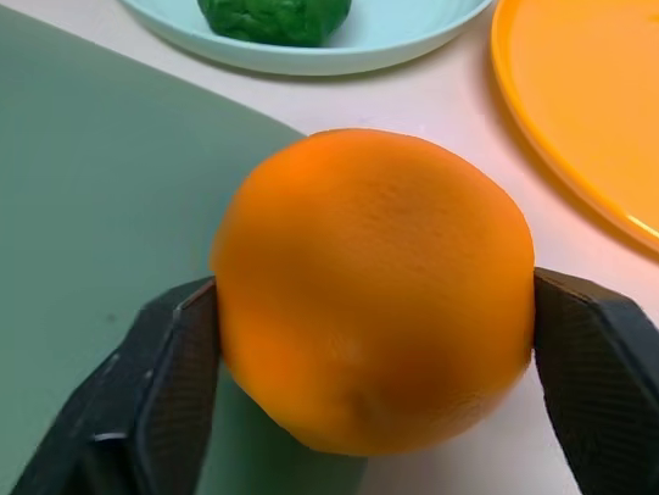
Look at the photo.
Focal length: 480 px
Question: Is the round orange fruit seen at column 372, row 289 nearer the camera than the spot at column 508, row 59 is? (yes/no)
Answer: Yes

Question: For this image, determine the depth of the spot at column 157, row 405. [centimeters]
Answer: I'd say 6.3 centimeters.

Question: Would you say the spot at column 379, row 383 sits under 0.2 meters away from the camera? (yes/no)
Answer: Yes

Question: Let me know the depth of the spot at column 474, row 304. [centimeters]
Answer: The depth is 8.2 centimeters.

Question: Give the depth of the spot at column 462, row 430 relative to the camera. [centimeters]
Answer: The camera is 8.8 centimeters from the spot at column 462, row 430.

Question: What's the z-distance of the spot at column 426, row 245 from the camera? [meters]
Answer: It's roughly 0.082 meters from the lens.

